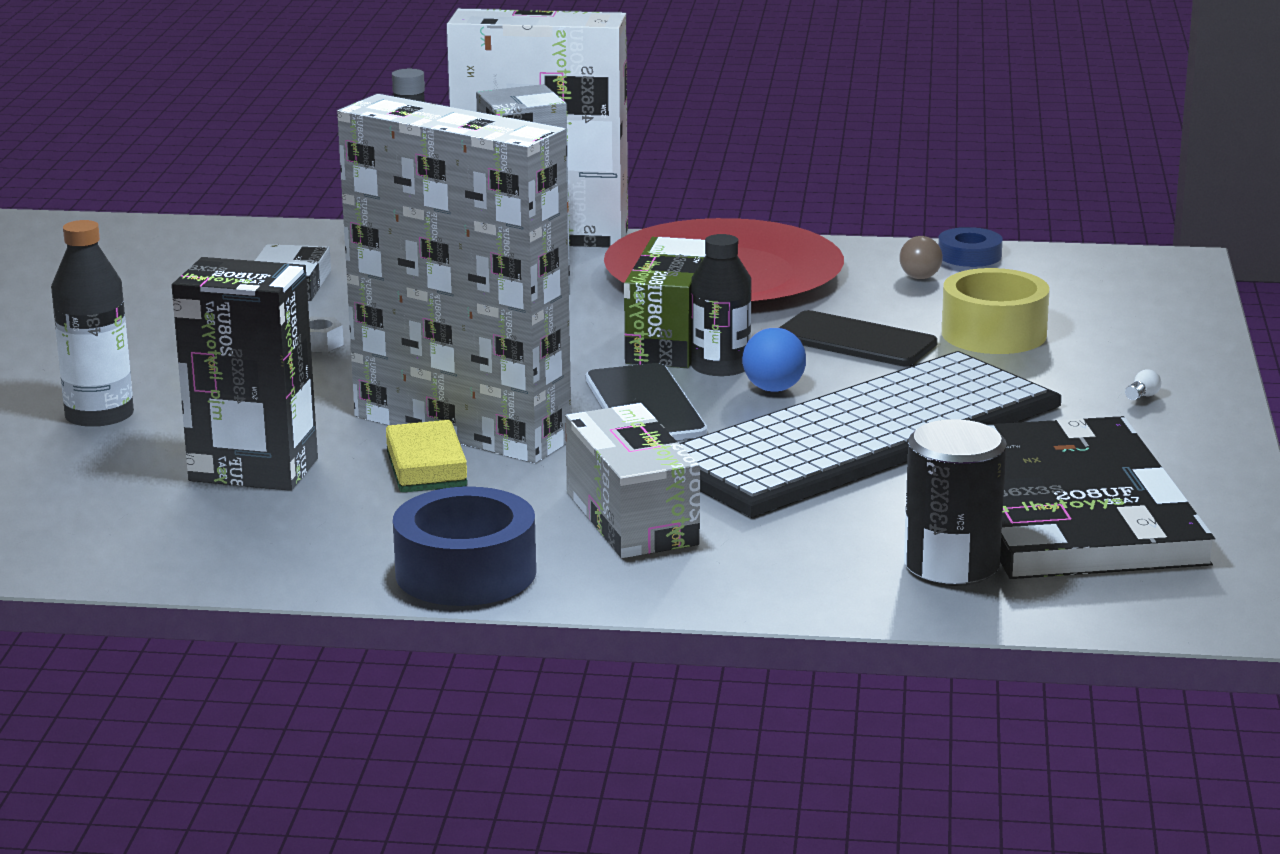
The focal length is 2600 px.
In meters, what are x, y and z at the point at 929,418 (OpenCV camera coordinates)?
(0.249, -0.007, 2.231)

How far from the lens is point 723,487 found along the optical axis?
2.114 metres

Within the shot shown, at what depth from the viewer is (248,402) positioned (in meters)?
2.121

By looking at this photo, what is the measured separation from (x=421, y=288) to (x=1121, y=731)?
1341 mm

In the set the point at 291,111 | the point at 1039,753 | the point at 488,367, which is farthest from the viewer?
the point at 291,111

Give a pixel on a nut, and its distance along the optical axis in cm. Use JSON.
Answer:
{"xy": [325, 334], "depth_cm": 241.3}

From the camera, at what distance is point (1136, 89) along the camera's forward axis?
5639 mm

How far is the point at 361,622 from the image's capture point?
1950mm

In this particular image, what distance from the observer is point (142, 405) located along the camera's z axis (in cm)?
231.1

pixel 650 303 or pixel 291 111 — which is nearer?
pixel 650 303

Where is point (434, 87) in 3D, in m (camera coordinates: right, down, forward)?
(-0.450, -0.744, 5.690)

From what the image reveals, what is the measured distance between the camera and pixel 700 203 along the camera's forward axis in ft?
16.312

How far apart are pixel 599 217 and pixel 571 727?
788 millimetres

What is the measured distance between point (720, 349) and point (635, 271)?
0.111 m

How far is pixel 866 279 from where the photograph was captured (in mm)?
2585

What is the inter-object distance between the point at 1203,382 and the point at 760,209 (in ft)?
8.655

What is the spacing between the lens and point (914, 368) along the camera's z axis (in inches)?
91.80

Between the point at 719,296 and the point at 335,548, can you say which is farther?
the point at 719,296
